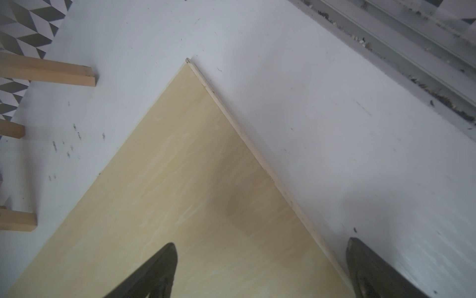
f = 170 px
<question>In the wrist-mounted camera's picture, how far above or below the tool's aim does the large plywood board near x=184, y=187 appear (cm)?</question>
<answer>0.4 up</answer>
<question>Give the along-axis distance from the fingertip plane to the large plywood board. I need it in cm. Leave out the unit.</question>
<answer>4.6</answer>
<question>If the gripper were to line up with the large plywood board, would it shift left or right?</question>
<answer>left</answer>
